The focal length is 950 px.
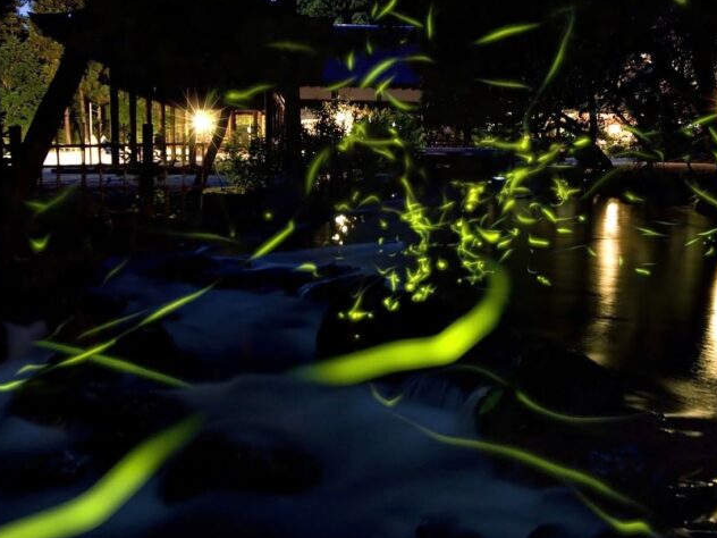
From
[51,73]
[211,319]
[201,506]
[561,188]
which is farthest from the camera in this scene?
[51,73]

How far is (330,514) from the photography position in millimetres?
6148

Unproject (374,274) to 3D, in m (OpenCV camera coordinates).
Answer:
(0.19, 0.06, 11.03)

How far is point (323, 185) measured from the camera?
17.5 metres

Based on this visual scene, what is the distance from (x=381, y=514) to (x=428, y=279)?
16.2ft

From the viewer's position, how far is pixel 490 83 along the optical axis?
7464mm

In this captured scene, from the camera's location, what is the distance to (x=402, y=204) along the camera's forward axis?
60.9 ft

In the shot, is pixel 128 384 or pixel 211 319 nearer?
pixel 128 384

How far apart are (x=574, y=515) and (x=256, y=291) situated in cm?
626

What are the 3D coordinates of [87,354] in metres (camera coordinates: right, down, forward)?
(-2.47, 0.78, 8.62)

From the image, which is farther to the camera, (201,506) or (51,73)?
(51,73)

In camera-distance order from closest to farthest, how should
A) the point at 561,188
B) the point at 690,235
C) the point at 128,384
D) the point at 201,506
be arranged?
the point at 201,506 → the point at 128,384 → the point at 561,188 → the point at 690,235

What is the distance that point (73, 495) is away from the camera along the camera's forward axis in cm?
635

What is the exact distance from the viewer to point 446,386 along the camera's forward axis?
701 cm

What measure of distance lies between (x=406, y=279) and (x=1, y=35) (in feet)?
83.4

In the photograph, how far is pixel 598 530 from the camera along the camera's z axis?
5.11m

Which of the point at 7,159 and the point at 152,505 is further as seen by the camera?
the point at 7,159

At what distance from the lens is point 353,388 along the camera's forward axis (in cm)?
786

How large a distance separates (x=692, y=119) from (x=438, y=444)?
131 inches

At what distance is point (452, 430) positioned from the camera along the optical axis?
6707 mm

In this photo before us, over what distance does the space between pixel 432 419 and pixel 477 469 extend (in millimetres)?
877

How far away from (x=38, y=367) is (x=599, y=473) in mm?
5005

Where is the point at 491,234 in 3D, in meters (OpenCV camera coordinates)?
(2.01, -0.52, 14.35)
